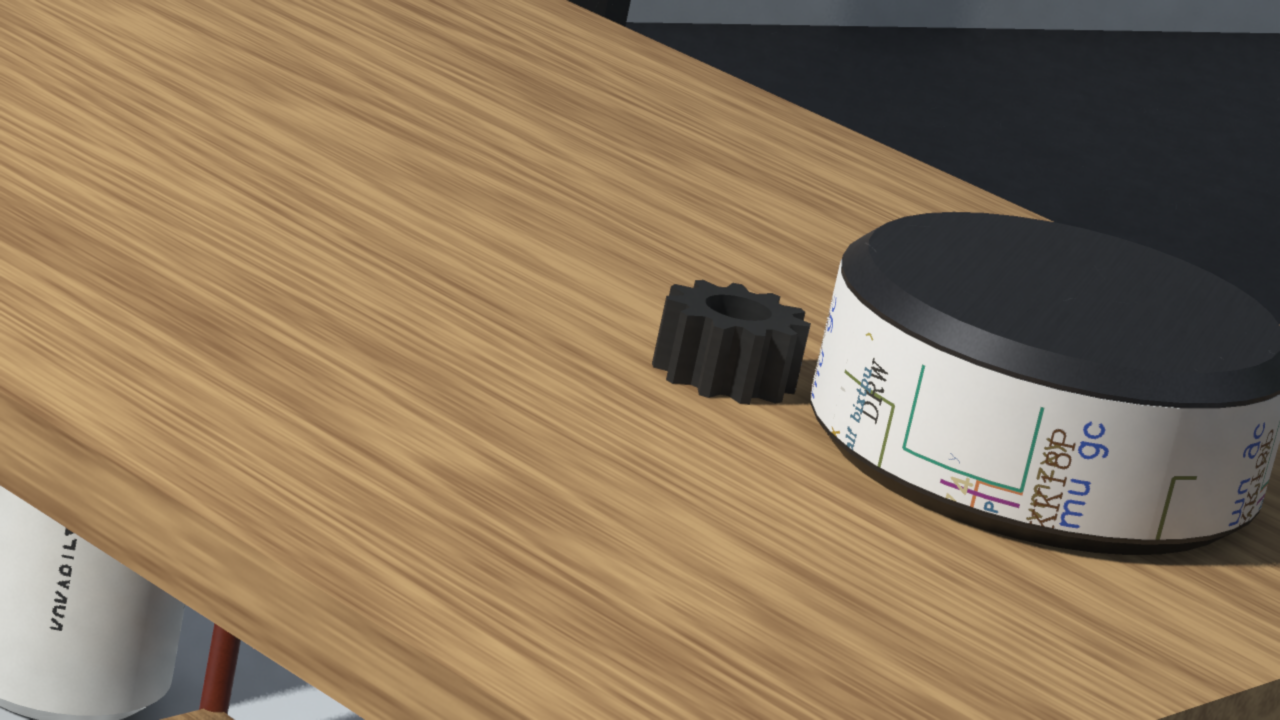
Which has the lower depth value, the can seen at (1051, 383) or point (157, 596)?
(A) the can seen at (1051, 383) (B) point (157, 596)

A

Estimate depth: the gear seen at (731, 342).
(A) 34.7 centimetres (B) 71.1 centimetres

B

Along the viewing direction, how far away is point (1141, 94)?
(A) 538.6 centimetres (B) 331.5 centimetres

A

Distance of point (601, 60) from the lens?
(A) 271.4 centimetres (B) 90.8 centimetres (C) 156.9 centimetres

B

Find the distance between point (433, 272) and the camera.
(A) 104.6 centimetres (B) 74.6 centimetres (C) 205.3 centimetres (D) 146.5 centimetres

B

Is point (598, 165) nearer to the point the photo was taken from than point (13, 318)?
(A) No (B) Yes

A

